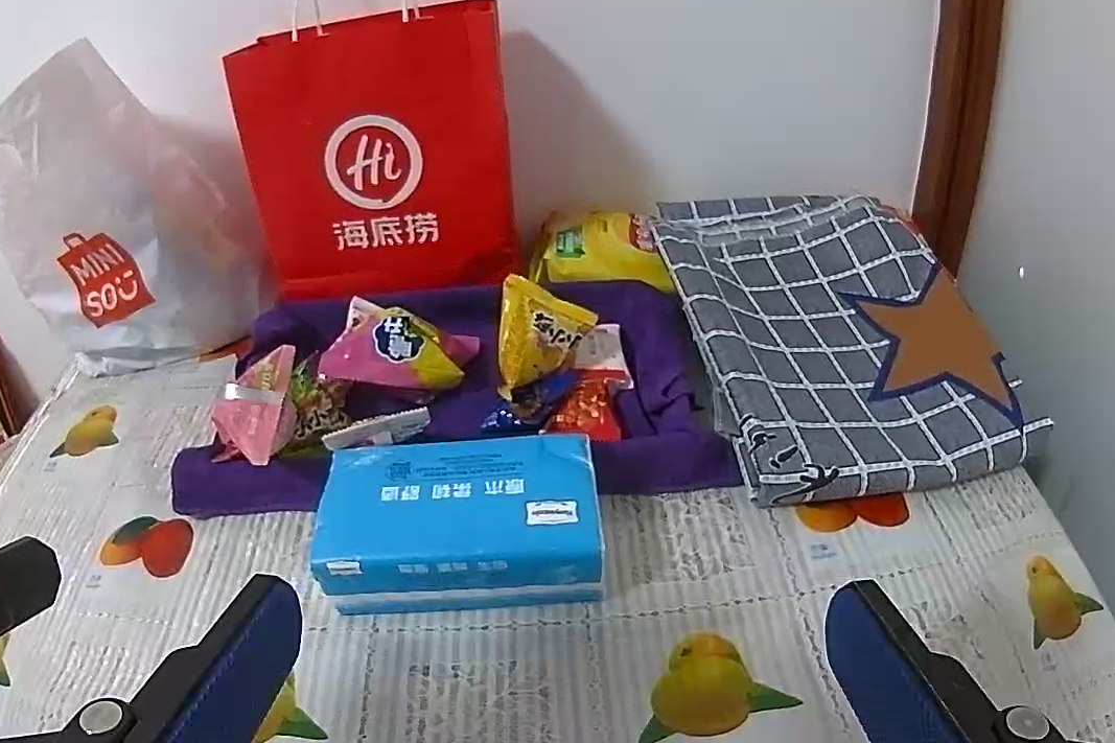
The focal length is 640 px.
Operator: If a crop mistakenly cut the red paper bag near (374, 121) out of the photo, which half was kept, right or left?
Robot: right
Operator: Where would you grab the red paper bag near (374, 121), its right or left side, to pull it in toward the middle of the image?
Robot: right
